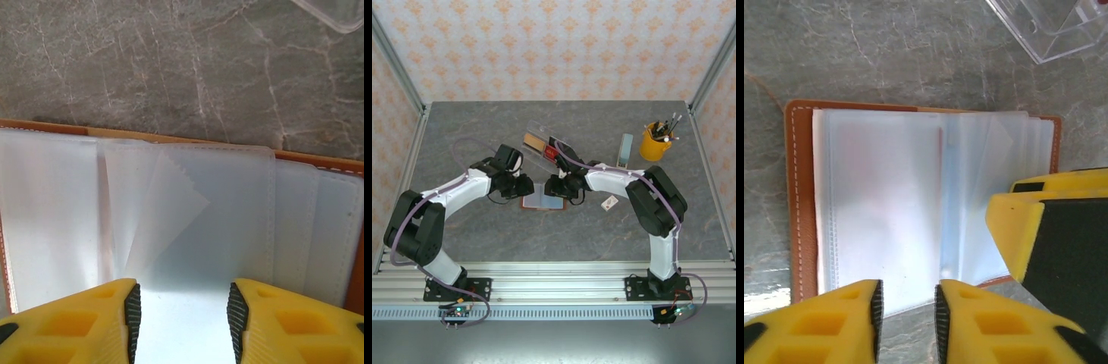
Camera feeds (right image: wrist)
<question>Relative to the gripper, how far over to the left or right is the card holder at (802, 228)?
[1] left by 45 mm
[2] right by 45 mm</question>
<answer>1</answer>
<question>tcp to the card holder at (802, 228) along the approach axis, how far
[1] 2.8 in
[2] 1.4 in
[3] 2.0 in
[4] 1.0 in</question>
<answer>2</answer>
